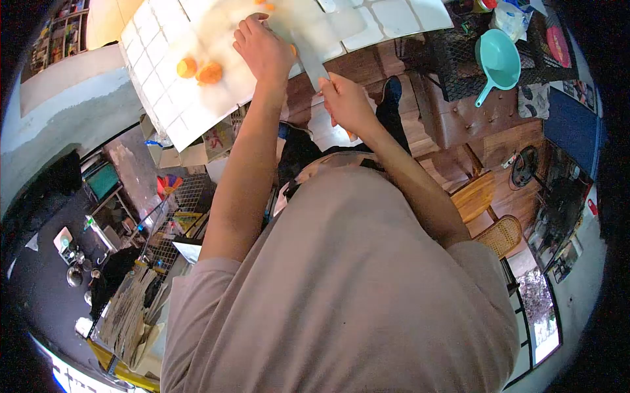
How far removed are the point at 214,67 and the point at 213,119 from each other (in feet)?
0.413

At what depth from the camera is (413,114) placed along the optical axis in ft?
3.458

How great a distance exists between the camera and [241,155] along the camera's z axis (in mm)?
295

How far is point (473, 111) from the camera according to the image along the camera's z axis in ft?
2.120

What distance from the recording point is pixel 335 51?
0.297 meters

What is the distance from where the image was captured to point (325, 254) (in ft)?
0.693

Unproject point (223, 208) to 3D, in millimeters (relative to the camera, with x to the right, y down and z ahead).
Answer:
(-116, 22, 273)

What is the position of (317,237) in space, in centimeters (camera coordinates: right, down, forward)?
(1.4, 5.1, 22.6)

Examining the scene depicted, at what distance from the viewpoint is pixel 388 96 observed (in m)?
1.036

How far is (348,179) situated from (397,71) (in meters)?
1.055

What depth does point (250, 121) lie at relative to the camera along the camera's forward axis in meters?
0.301

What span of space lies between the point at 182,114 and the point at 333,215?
0.443 m

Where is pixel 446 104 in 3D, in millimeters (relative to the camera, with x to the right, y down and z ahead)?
(656, -409, 697)

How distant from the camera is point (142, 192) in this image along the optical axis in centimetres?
200.7

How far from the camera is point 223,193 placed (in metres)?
0.280
